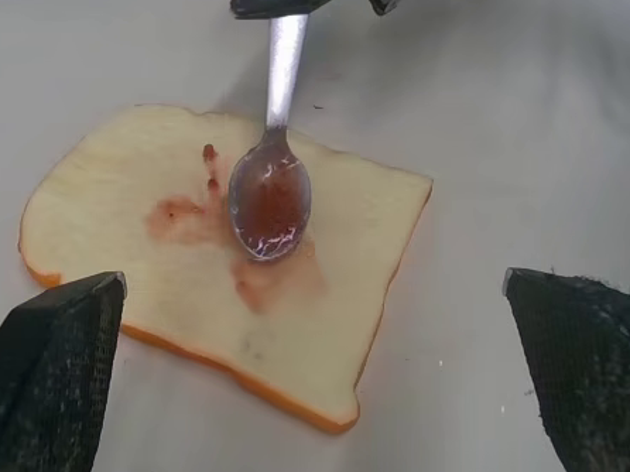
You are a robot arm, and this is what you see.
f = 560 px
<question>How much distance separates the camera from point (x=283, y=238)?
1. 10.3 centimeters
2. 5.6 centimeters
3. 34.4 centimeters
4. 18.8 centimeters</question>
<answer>4. 18.8 centimeters</answer>
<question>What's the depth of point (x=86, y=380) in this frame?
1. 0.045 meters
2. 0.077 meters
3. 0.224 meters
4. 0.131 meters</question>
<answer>2. 0.077 meters</answer>
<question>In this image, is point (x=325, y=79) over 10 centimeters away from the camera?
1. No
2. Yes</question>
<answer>2. Yes</answer>
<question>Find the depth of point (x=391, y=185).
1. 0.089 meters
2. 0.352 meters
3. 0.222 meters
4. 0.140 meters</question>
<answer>3. 0.222 meters</answer>
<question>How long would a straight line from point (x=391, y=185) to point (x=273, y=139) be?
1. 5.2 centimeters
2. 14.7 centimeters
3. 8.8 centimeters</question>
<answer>1. 5.2 centimeters</answer>
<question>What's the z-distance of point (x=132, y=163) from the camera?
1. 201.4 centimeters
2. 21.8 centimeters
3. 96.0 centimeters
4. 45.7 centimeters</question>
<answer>2. 21.8 centimeters</answer>
